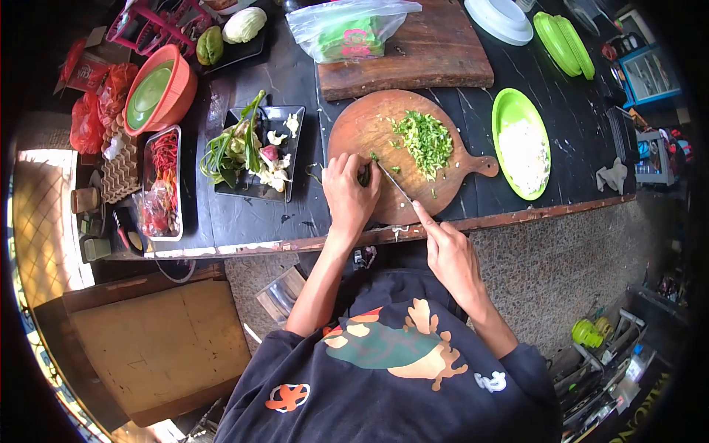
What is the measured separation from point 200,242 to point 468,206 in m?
0.628

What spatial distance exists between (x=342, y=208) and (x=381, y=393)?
0.913 ft

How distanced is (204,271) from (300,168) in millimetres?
1289

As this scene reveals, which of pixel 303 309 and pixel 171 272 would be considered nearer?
pixel 303 309

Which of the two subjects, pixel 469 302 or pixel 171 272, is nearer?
pixel 469 302

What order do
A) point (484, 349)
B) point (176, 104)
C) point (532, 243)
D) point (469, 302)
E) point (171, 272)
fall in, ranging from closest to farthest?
point (484, 349)
point (469, 302)
point (176, 104)
point (171, 272)
point (532, 243)

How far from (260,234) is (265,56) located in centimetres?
43.3

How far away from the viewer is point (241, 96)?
16.69 inches

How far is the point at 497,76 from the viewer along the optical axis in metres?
0.383

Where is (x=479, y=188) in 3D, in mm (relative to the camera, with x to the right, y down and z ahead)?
(251, -65, 413)

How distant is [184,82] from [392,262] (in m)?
0.679

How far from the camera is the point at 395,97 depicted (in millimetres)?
392

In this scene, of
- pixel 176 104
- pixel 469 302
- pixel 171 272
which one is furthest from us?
pixel 171 272

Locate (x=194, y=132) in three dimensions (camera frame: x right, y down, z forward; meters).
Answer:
(-0.418, -0.225, 0.440)

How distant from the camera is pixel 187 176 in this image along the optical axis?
0.451 metres

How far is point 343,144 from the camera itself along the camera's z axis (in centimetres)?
40.7

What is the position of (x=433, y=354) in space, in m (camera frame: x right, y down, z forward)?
(0.104, 0.182, 0.254)

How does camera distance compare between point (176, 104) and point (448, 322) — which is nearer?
point (448, 322)

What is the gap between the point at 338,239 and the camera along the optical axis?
0.381m

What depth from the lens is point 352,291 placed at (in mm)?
427

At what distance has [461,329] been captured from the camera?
301 mm

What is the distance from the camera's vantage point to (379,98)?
0.396 meters

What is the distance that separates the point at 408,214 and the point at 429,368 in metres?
0.271
